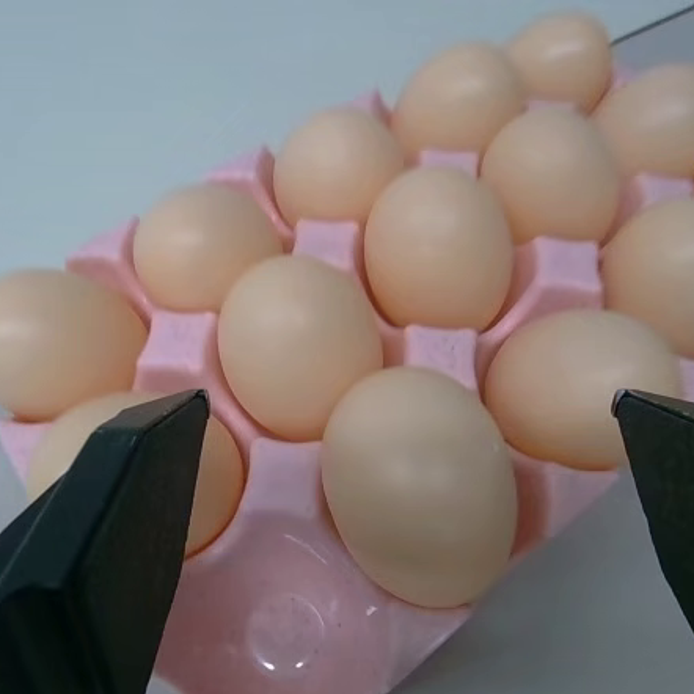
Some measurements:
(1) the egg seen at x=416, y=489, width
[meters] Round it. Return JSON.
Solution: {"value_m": 0.04}
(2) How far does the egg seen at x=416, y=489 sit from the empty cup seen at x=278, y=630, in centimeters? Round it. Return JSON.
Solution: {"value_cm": 5}
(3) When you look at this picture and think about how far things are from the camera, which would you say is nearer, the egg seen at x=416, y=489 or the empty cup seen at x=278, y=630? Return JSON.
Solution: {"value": "egg"}
